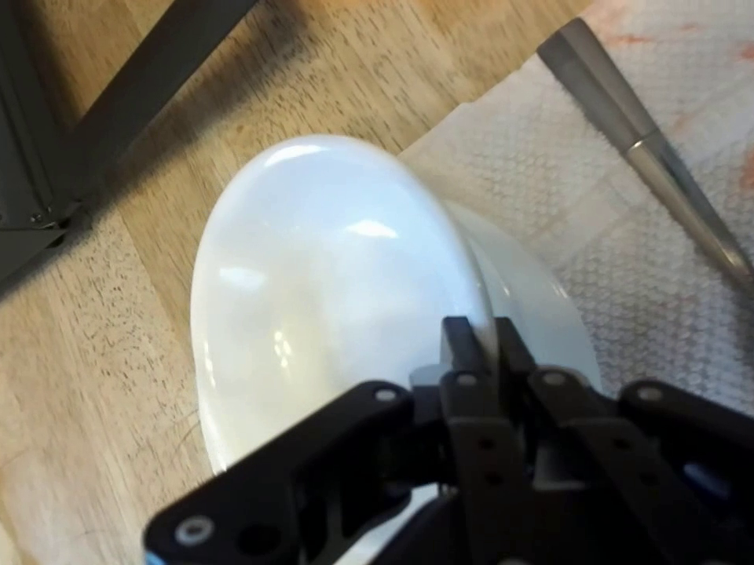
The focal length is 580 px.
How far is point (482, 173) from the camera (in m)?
0.235
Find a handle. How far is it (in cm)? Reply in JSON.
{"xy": [572, 52], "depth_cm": 22.0}
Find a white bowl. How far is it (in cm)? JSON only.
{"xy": [338, 265], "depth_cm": 21.0}
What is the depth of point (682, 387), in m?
0.204
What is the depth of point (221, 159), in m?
0.292
